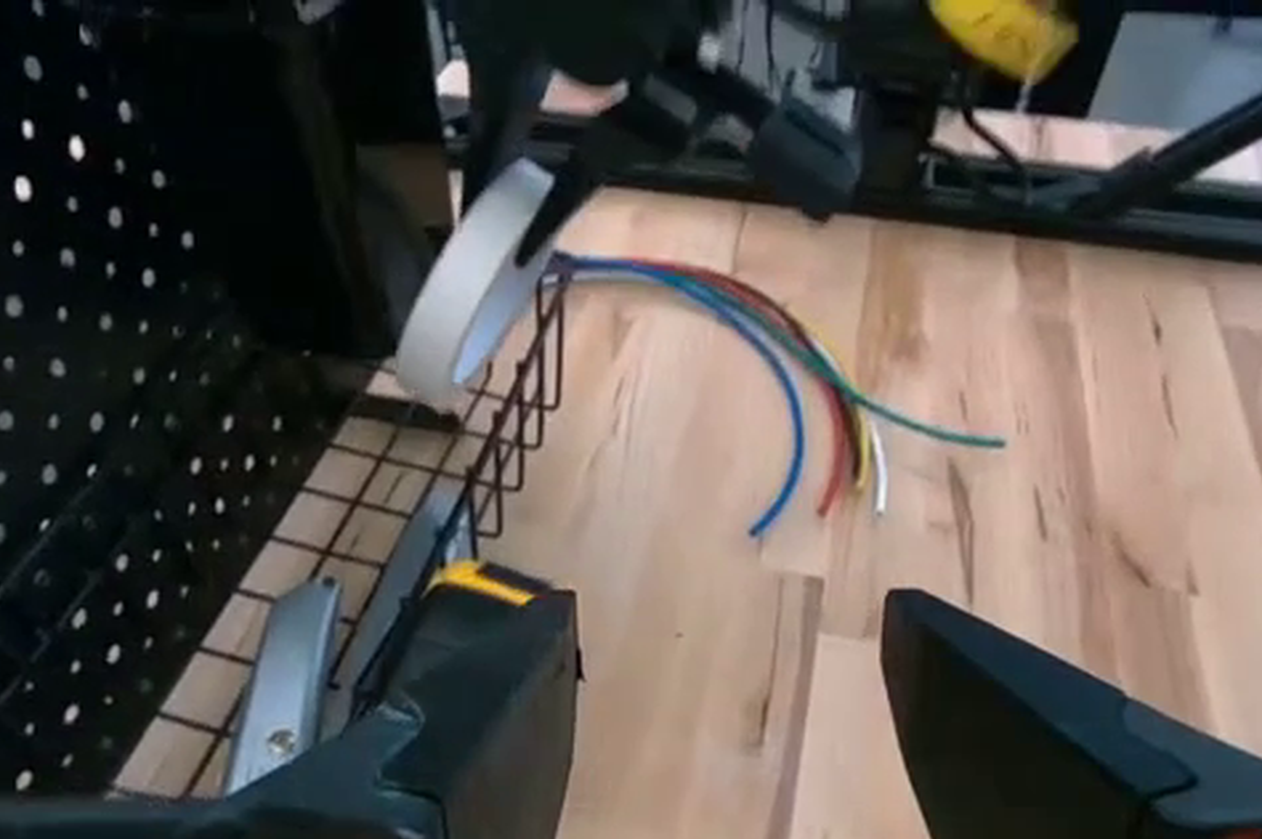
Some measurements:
Sanity check: how long is the white tape roll at 479,290 really? Report lengths in centimeters. Reply in plain English.
I make the white tape roll at 479,290 about 8.9 cm.
Need depth of the white tape roll at 479,290 from the camera. Report lengths in centimeters. Reply in plain English.
About 29.2 cm from the camera.
